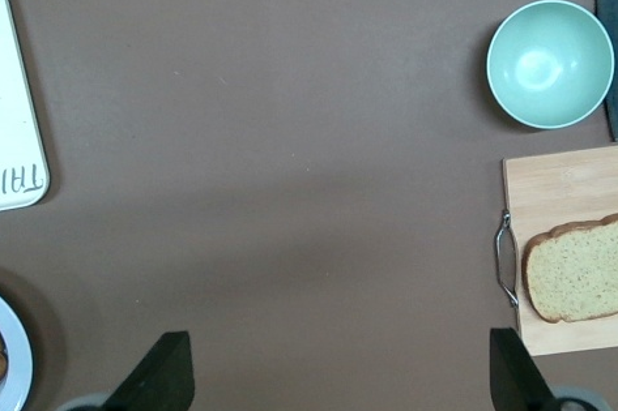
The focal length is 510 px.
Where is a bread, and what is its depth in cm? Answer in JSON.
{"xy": [585, 269], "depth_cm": 56.8}
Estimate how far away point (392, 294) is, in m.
0.599
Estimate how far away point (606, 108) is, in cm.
58.1
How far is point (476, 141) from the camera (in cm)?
58.4
